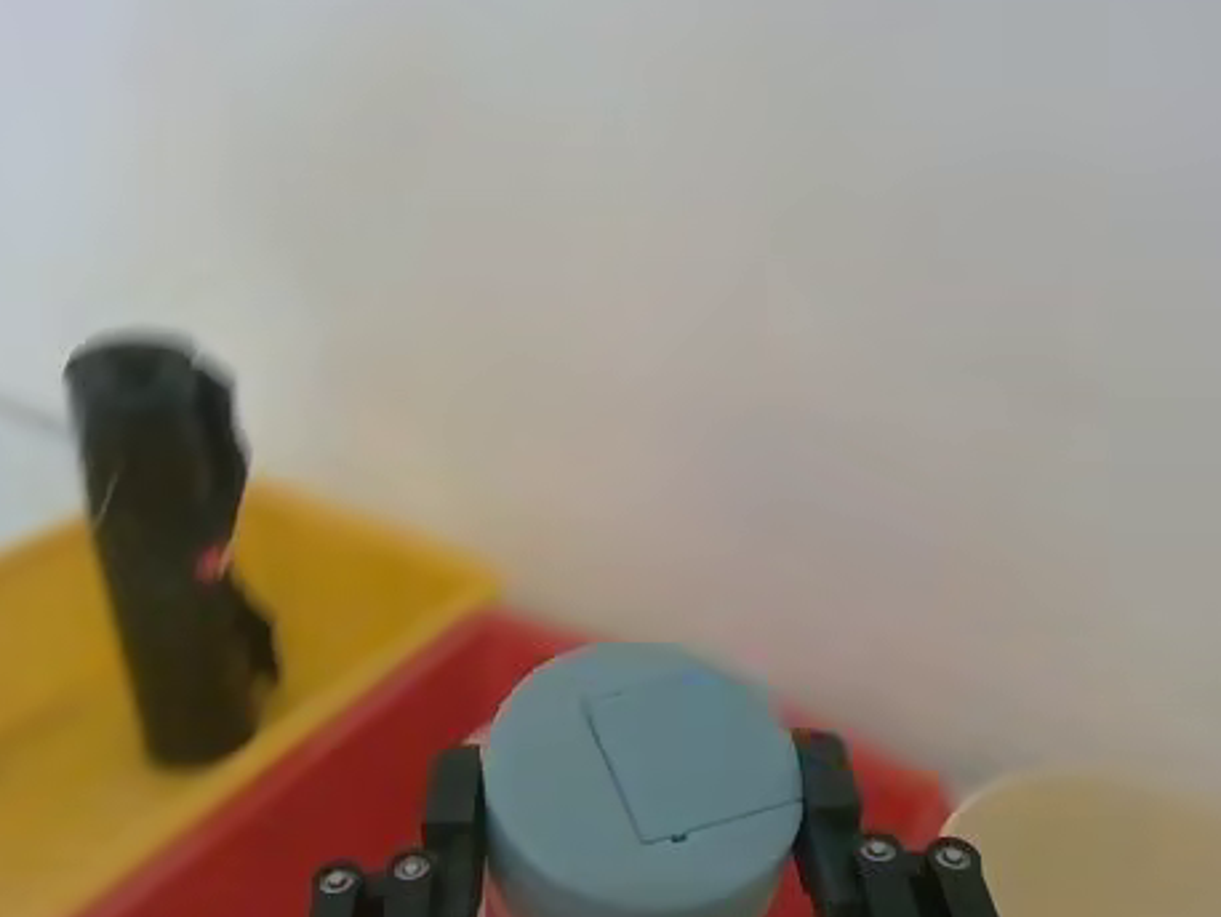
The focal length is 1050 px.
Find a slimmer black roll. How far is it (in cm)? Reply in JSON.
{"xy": [150, 403], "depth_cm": 32.1}
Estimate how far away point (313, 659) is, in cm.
45.2
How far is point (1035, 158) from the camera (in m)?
0.312
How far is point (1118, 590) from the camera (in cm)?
35.6
